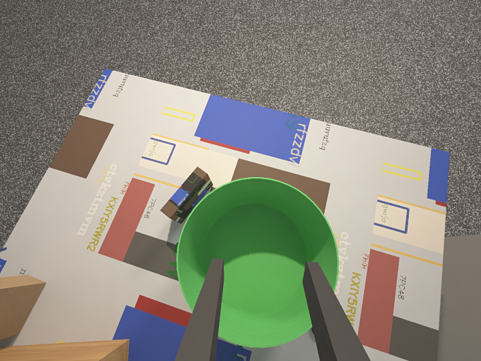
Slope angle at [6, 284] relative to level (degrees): 89
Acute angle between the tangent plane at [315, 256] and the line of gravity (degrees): 7
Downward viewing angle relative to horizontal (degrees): 73
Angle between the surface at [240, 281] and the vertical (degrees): 90
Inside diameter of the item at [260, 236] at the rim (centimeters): 13
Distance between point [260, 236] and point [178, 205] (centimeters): 10
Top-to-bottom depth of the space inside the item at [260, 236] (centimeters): 8
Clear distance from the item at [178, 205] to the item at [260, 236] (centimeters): 3
